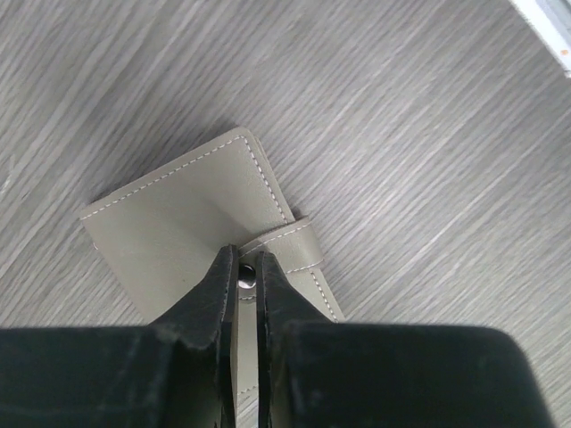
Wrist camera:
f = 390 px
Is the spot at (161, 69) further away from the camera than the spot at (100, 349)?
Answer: yes
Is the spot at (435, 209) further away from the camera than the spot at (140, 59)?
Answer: yes
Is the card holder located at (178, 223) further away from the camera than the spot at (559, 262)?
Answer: no
